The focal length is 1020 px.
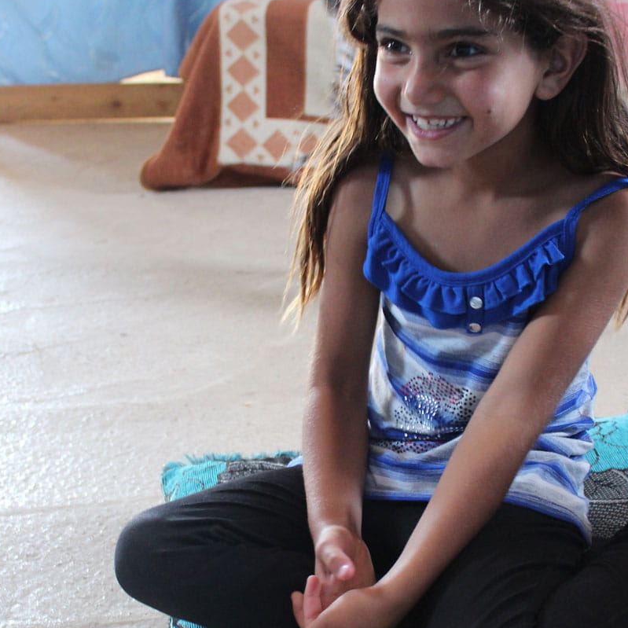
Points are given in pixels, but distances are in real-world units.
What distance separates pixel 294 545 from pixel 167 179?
1.70 m

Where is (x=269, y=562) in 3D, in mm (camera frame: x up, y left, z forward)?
(-216, 39, 884)

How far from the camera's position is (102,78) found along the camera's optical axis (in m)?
3.23

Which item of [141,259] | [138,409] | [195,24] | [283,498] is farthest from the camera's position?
[195,24]

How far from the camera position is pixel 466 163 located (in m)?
0.94

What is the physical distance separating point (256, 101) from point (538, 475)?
1810 mm

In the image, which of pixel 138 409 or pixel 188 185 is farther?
pixel 188 185

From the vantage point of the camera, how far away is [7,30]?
3.12 metres

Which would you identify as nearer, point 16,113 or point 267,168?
point 267,168

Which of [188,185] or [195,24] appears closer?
[188,185]

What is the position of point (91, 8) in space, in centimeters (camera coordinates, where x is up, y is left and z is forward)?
(91, 66, 310)

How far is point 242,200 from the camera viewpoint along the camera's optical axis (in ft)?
8.06

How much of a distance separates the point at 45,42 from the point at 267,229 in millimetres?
1331

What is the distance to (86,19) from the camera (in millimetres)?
3118

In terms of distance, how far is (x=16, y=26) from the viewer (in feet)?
10.2

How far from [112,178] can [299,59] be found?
569 millimetres

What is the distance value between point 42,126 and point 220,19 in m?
0.92

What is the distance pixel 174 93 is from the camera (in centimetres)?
334

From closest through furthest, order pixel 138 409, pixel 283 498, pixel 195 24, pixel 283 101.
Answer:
1. pixel 283 498
2. pixel 138 409
3. pixel 283 101
4. pixel 195 24

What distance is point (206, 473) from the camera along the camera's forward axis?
46.1 inches

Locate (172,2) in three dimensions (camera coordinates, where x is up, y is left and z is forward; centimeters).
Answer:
(93, 42, 309)

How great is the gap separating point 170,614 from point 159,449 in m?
0.42

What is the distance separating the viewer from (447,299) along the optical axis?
36.1 inches
